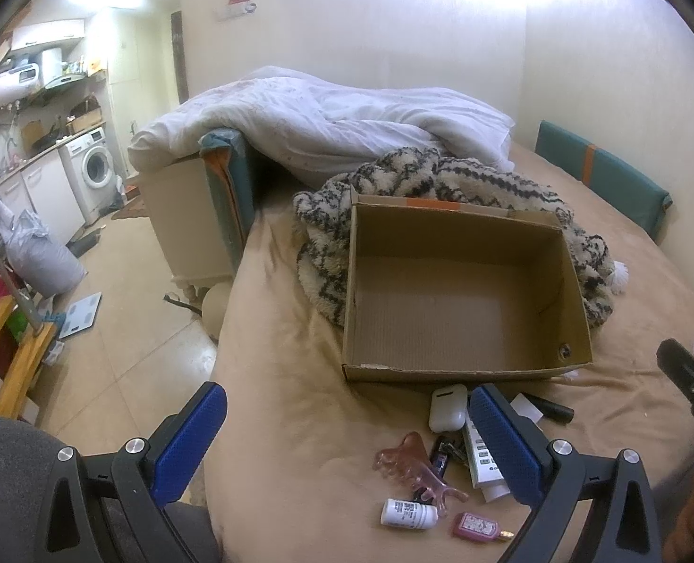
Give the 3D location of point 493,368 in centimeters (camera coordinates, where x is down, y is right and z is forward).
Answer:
(10.9, 18.7, 32.6)

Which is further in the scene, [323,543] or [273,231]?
[273,231]

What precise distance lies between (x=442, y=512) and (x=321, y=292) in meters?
0.306

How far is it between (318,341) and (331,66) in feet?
5.291

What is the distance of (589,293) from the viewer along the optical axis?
34.2 centimetres

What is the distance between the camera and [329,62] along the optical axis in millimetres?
1302

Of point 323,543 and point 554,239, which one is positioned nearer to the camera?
point 323,543

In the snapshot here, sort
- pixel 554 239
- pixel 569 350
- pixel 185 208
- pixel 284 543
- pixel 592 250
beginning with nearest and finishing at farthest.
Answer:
pixel 284 543
pixel 569 350
pixel 554 239
pixel 592 250
pixel 185 208

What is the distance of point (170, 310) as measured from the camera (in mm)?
1044

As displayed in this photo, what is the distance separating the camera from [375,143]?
1.938 feet

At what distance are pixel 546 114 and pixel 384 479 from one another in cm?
197.5

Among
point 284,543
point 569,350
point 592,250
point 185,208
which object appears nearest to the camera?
point 284,543

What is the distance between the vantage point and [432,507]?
19.6 centimetres

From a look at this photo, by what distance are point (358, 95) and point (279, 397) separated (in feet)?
4.050

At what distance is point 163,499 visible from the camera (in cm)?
5.1

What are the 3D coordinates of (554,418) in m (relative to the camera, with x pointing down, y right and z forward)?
(0.165, 0.260, 0.264)

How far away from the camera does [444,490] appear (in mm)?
218

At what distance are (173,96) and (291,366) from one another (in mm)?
3941

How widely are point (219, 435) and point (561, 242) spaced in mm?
478

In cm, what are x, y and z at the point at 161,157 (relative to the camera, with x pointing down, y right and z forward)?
(-34.5, -50.1, 62.2)

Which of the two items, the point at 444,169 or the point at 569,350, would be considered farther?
the point at 444,169

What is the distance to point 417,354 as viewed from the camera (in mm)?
341

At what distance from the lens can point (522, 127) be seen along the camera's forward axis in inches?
58.66
